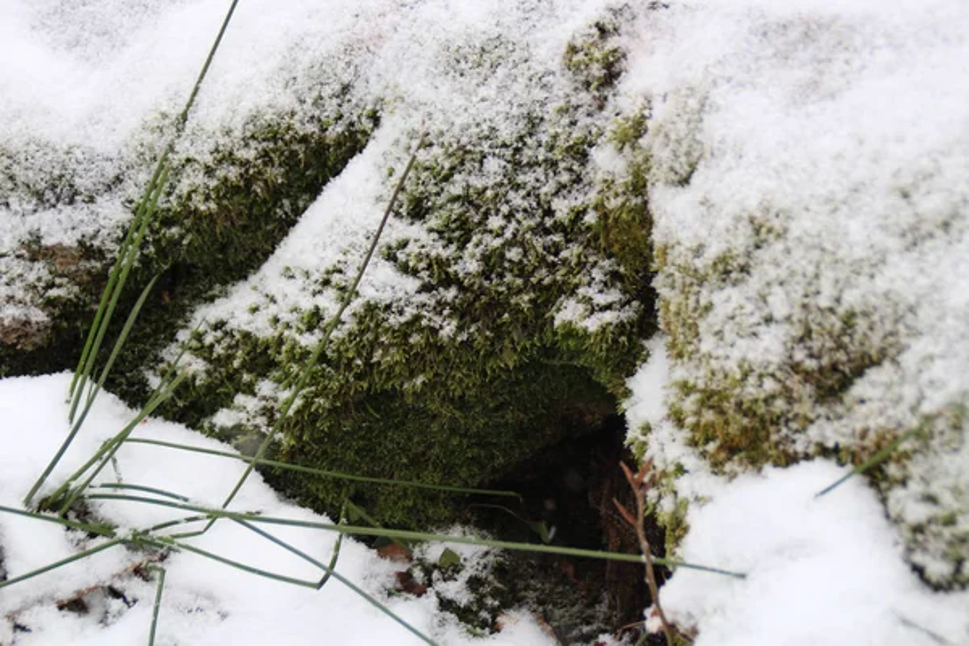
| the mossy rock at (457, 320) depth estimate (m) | 0.43 |
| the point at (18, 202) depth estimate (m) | 0.44 |
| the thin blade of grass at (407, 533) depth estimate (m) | 0.33 |
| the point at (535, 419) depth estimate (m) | 0.51 |
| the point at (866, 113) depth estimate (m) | 0.34 |
